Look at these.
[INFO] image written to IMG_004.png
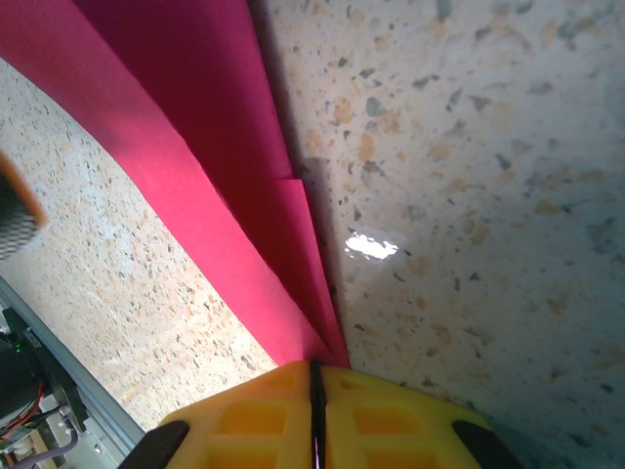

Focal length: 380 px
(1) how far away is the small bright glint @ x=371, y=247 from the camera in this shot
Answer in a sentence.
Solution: The estimated depth of the small bright glint @ x=371, y=247 from the camera is 6.9cm.
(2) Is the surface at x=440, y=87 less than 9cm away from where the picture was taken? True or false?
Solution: True.
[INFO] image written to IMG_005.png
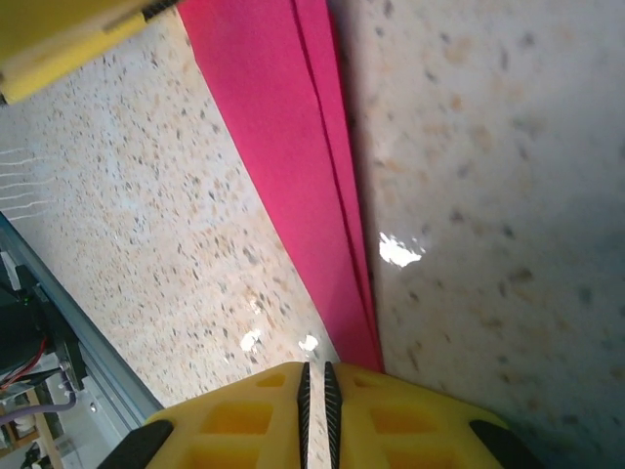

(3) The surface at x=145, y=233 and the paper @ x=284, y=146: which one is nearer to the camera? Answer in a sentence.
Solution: Of the two, the surface at x=145, y=233 and the paper @ x=284, y=146, the one nearest the camera is the paper @ x=284, y=146.
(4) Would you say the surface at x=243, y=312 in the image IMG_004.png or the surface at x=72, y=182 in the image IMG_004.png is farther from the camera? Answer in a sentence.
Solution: Of the surface at x=243, y=312 in the image IMG_004.png and the surface at x=72, y=182 in the image IMG_004.png, the more remote from the camera is the surface at x=72, y=182 in the image IMG_004.png.
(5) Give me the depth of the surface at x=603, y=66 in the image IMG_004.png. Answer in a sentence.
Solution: The distance between the lens and the surface at x=603, y=66 in the image IMG_004.png is 4.0cm.
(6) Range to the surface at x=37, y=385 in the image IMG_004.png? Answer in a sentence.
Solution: The surface at x=37, y=385 in the image IMG_004.png appears at a camera distance of 39.5cm.
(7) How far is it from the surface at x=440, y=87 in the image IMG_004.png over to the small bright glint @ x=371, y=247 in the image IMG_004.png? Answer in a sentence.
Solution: A string stretched from the surface at x=440, y=87 in the image IMG_004.png to the small bright glint @ x=371, y=247 in the image IMG_004.png would measure 2.9cm.
